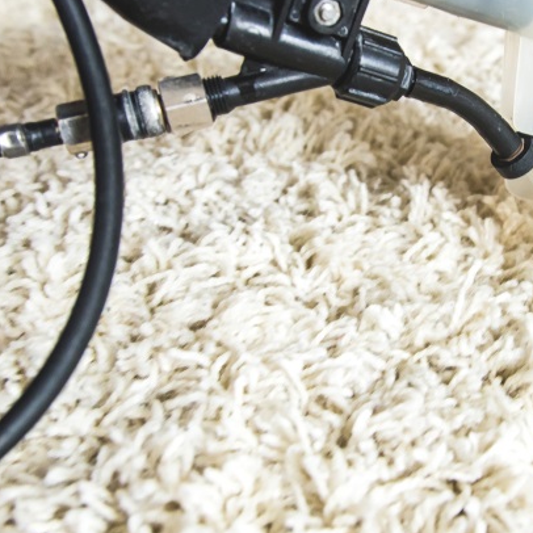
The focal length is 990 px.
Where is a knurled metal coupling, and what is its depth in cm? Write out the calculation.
Position in the image: (141, 113)
Edge pixels: (1, 139), (206, 100)
Apparent size = sqrt((206 - 1)**2 + (139 - 100)**2) = 209 px
Real size ~ 6.0 cm
Depth = focal length * real size / apparent size = 990 * 6.0 / 209 = 28.4 cm
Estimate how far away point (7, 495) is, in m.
0.25
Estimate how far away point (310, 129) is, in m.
0.38
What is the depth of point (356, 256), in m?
0.33
